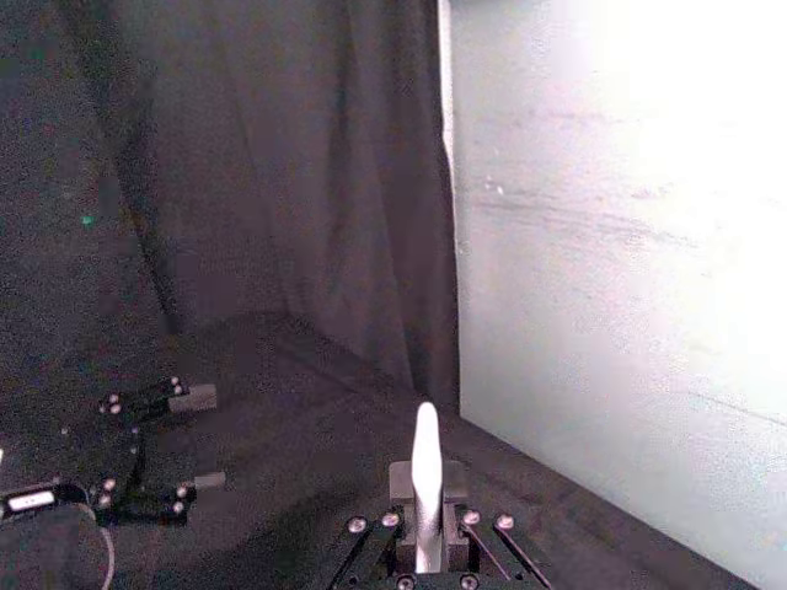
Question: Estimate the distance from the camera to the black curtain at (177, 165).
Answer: ~70 cm

